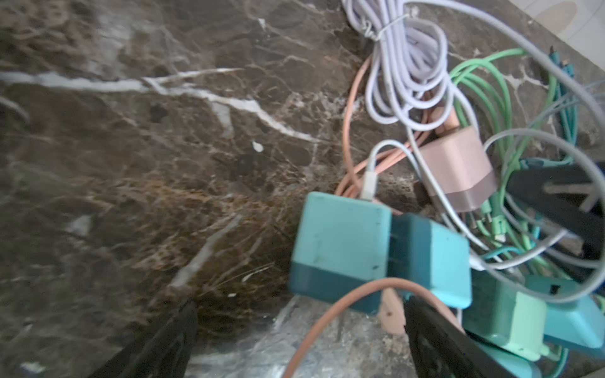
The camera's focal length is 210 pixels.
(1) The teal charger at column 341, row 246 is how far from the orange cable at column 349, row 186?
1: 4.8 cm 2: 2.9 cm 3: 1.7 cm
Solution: 1
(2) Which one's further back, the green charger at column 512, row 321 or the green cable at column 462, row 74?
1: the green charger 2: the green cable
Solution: 2
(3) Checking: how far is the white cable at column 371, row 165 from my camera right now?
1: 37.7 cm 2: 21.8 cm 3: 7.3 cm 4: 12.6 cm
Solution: 4
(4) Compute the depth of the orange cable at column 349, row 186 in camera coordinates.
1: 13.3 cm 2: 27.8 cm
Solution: 1
